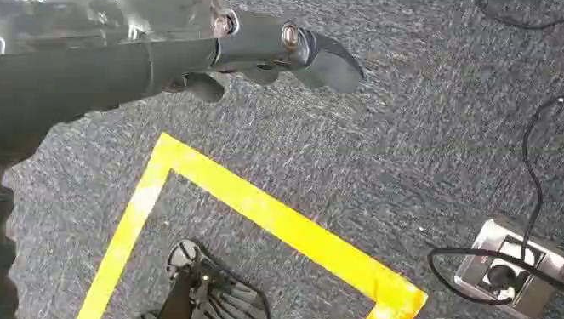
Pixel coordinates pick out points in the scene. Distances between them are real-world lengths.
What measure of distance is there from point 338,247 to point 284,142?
213 millimetres

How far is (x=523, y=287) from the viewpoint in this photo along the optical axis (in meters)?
0.530

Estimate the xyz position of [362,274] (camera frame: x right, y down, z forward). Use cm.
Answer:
(13.7, 19.6, 61.5)

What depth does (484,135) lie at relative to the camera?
1.869ft

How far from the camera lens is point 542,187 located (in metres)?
0.537

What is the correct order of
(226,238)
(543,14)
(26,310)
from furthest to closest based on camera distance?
(26,310) → (226,238) → (543,14)

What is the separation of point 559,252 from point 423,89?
0.308 m

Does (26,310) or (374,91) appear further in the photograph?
(26,310)

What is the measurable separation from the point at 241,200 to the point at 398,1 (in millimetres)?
452

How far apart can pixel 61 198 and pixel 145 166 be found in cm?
27.7

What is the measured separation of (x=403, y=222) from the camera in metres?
0.600

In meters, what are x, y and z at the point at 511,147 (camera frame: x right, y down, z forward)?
(0.344, -0.017, 0.555)

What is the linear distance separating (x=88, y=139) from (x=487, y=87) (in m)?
0.844

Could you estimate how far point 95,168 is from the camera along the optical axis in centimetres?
85.7

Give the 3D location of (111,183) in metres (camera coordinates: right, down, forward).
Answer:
(-0.398, 0.056, 0.834)

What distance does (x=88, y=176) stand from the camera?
862 mm

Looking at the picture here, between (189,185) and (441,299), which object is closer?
(441,299)

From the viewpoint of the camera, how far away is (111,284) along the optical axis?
81.4 cm

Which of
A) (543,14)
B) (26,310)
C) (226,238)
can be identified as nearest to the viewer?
(543,14)

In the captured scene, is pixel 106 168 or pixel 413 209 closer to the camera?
pixel 413 209

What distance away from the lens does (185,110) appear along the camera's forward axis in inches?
30.63

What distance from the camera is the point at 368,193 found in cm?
62.4

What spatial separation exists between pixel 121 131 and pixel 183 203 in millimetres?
243
